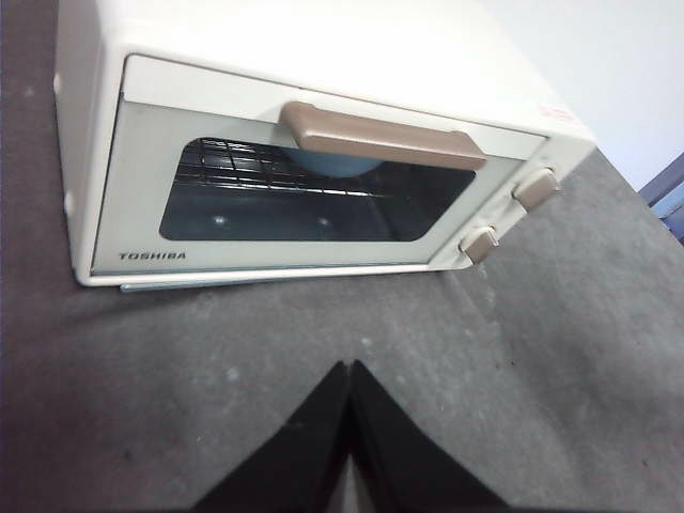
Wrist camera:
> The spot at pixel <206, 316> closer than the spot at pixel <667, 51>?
Yes.
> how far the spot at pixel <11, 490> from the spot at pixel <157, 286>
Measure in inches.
5.7
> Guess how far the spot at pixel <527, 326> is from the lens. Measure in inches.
21.9
